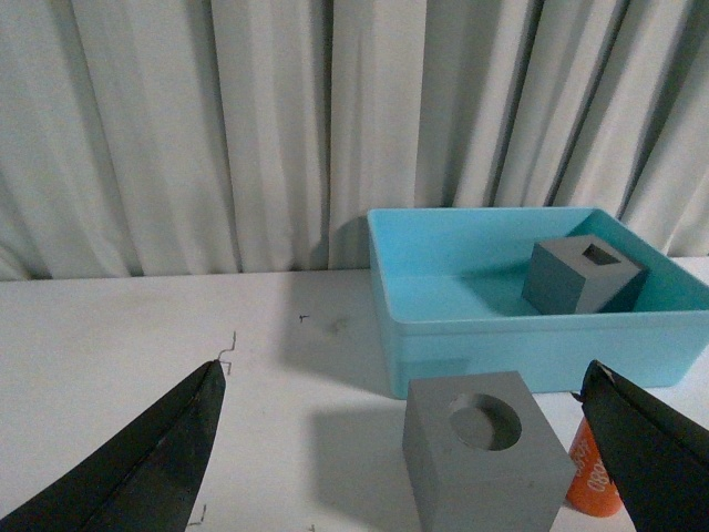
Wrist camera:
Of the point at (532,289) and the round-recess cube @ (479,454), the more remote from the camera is the point at (532,289).
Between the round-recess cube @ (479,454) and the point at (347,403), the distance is 6.6 in.
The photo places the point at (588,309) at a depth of 19.6 in.
